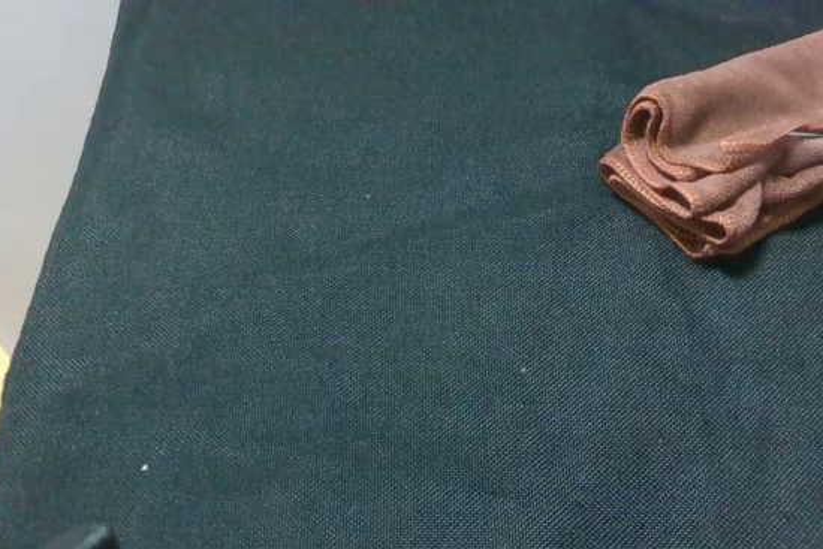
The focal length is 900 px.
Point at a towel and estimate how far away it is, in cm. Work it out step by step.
Pixel: (733, 145)
Edges: (738, 57), (790, 221)
Apparent span = √((790 - 738)² + (221 - 57)²) = 172 px
Real span ≈ 8.9 cm
Depth = focal length × real span / apparent span = 900 × 8.9 / 172 = 46.6 cm
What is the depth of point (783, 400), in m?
0.408
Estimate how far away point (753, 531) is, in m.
0.375
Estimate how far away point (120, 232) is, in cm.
45.9
